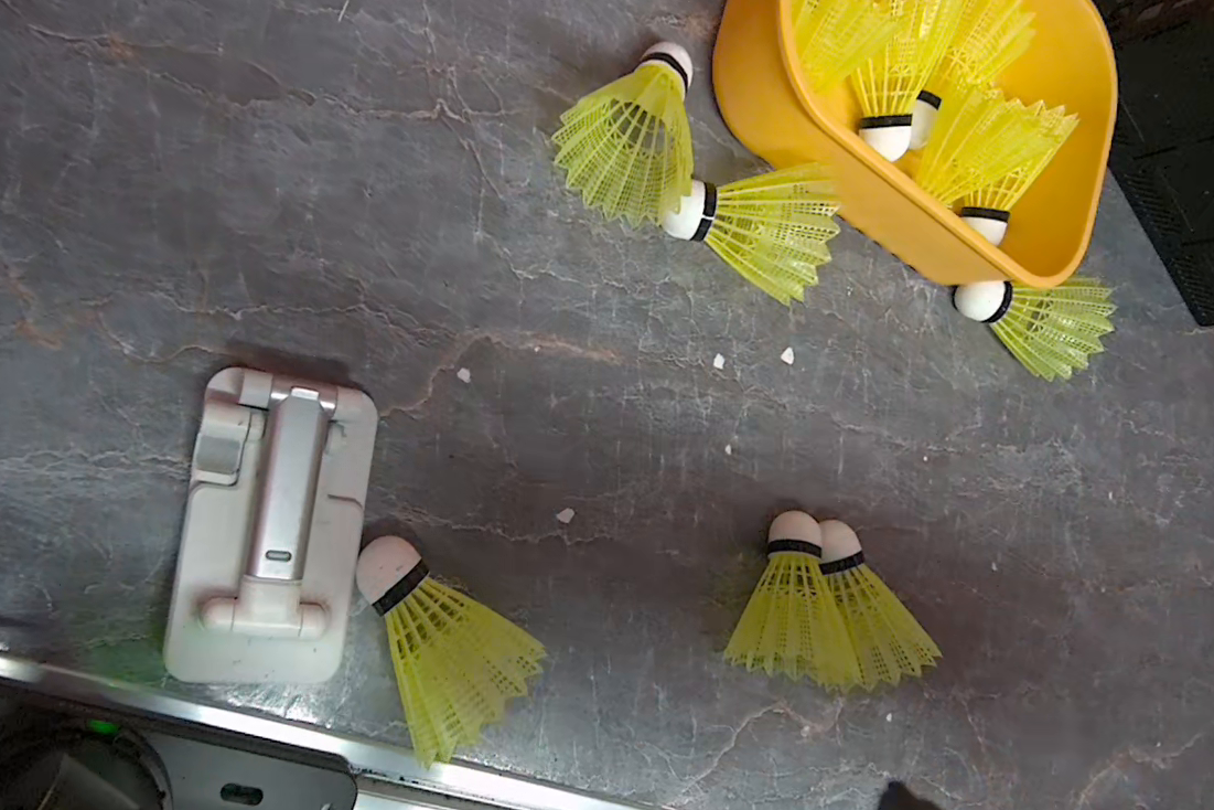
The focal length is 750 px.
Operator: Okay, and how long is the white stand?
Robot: 0.109 m.
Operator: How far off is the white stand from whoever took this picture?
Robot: 0.271 m.
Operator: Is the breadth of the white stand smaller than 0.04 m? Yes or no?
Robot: No.
